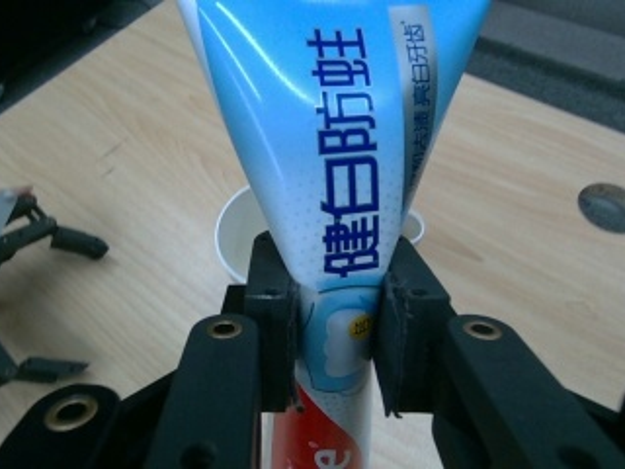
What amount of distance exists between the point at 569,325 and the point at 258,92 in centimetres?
31.4

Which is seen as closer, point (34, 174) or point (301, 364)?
point (301, 364)

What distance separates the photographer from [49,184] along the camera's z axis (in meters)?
0.391

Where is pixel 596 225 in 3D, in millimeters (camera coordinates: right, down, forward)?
(226, -7, 348)

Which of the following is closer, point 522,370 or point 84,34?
point 522,370

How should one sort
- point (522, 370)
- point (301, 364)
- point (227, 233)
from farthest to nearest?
point (227, 233), point (301, 364), point (522, 370)

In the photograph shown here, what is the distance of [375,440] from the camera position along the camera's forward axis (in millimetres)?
271

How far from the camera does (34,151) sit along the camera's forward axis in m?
0.414

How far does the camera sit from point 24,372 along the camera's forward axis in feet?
0.849

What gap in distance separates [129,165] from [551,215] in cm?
37.6

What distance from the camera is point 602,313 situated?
308mm

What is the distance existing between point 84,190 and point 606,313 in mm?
437

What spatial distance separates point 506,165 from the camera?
0.382 meters

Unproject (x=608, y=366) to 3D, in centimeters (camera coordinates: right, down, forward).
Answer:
(19.6, 8.7, 29.0)

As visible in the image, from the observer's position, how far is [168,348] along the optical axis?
0.303 meters

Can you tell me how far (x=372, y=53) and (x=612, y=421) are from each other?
6.6 cm

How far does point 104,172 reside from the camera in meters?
0.395

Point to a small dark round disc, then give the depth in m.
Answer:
(612, 208), 0.362 m
